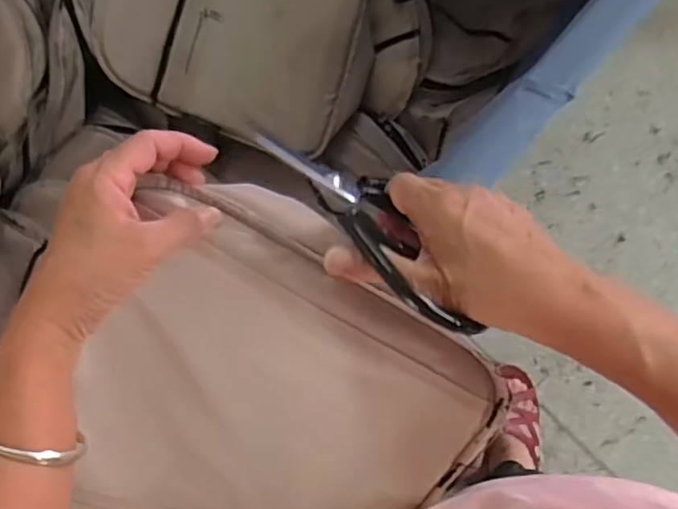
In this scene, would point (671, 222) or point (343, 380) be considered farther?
point (671, 222)

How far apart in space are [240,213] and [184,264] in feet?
0.16

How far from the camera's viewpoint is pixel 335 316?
15.70 inches

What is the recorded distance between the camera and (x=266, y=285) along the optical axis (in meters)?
0.40

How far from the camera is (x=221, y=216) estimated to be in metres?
0.40

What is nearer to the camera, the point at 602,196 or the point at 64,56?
the point at 64,56

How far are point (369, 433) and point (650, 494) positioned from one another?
18.8cm

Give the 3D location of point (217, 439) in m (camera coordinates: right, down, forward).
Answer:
(-0.086, 0.129, 0.434)

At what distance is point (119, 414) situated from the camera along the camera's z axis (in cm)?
41.6

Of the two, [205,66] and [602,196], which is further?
[602,196]

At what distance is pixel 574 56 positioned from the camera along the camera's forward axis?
19.03 inches

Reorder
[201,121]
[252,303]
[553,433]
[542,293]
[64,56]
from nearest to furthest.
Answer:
[542,293], [252,303], [64,56], [201,121], [553,433]

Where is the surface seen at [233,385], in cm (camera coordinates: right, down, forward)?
(-7.2, 8.9, 42.3)

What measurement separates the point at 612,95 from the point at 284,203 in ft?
3.22

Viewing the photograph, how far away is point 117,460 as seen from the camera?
1.379 ft

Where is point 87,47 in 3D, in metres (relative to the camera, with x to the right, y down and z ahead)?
(-0.355, -0.290, 0.881)

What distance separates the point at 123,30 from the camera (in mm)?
890

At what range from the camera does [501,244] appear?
0.35 metres

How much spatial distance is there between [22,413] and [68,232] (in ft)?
0.33

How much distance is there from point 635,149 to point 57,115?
3.212 feet

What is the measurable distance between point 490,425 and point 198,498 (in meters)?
0.21

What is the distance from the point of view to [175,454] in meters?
0.43

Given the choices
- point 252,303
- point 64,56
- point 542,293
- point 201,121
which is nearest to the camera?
point 542,293
